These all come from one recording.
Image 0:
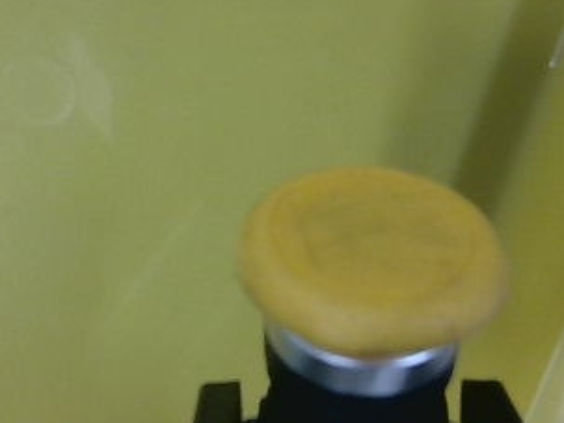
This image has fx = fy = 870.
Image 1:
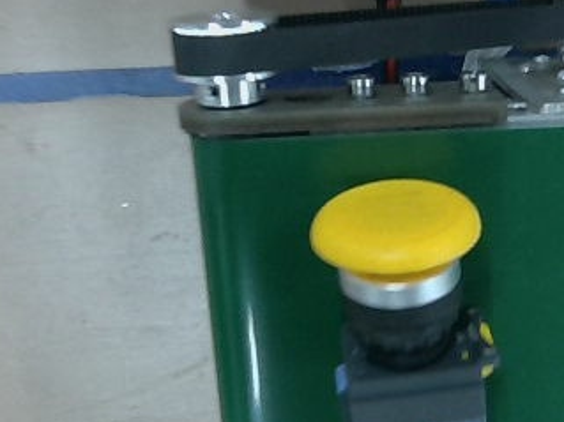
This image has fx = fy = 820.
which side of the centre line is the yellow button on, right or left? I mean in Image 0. right
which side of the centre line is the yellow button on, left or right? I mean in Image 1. right
